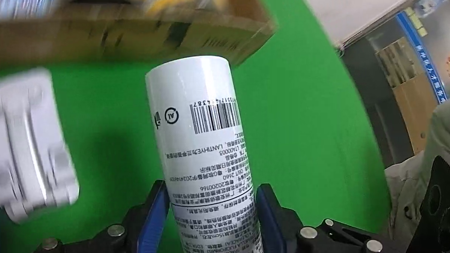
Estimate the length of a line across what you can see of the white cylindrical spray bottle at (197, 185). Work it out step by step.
True size ≈ 4.3 cm
Endpoints: (167, 192), (251, 175)
Size in the image = √((251 − 167)² + (192 − 175)²) = 86 px
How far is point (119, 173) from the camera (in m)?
0.17
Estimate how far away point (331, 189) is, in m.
0.32
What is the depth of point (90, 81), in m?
0.18
